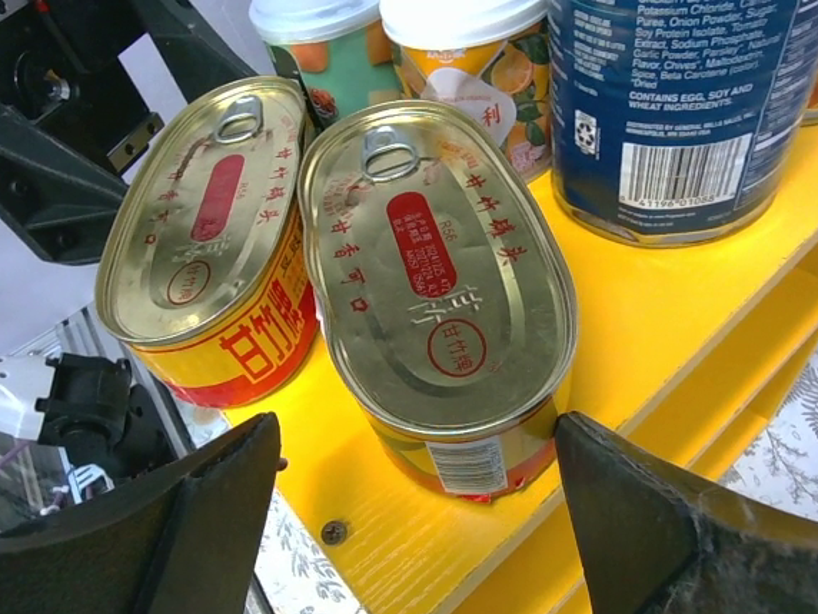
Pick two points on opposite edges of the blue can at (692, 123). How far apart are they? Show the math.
Physical size: about 7.5 cm
Opposite edges: (554, 123), (798, 123)
Size in pixels = 798 - 554 = 244 px
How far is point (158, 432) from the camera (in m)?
0.616
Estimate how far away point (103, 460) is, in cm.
55.3
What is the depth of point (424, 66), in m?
0.200
